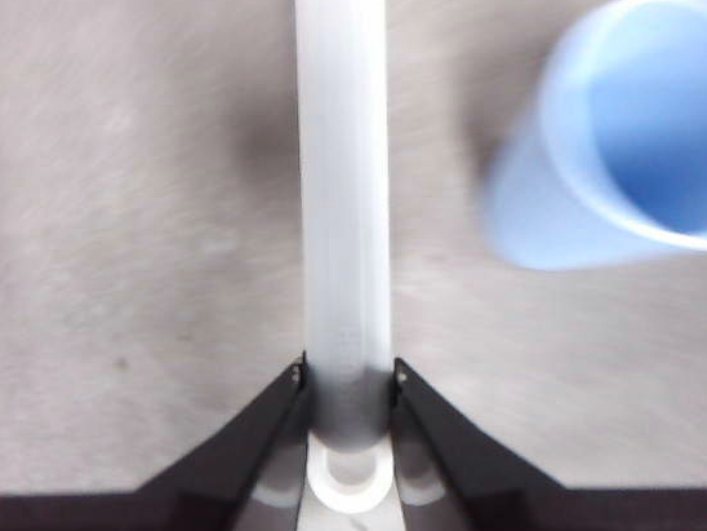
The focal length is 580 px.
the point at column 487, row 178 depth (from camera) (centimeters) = 28.2
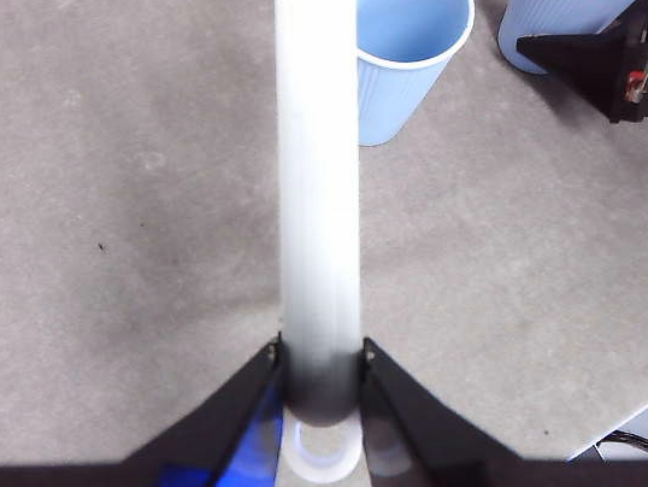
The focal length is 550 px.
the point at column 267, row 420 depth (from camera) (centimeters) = 10.9
